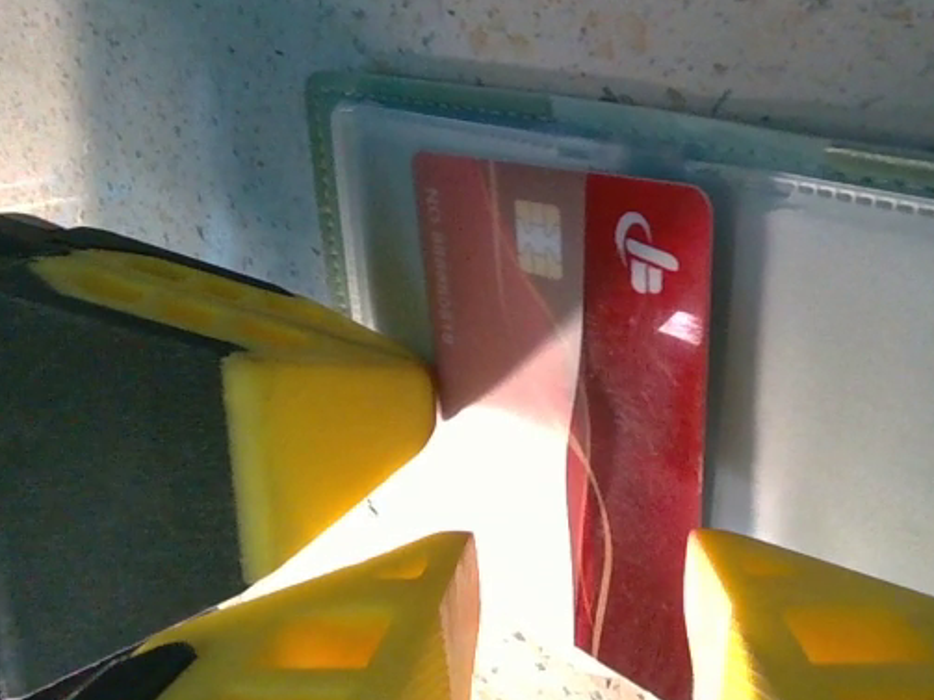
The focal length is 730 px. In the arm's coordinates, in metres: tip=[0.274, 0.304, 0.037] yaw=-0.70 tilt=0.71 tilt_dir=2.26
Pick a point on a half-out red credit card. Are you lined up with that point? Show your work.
Half-out red credit card: pixel (570, 279)
Spot straight below the gripper: (664, 499)
Gap right in the picture ≈ -0.017 m
Gap up in the picture ≈ 0.031 m
Picture right, in the arm's axes = (cos(yaw), sin(yaw)) = (cos(-0.70), sin(-0.70)) = (0.765, -0.644)
Picture up, in the arm's axes = (-sin(yaw), cos(yaw)) = (0.644, 0.765)
Move = gap right · picture right + gap up · picture up = -0.017 · (0.765, -0.644) + 0.031 · (0.644, 0.765) = (0.007, 0.035) m
New position = tip + move = (0.274, 0.304) + (0.007, 0.035) = (0.281, 0.339) m
Length of the move = √(0.007² + 0.035²) = 0.036 m
Lined up (within 0.02 m)? 0.036 ≥ 0.02, so no
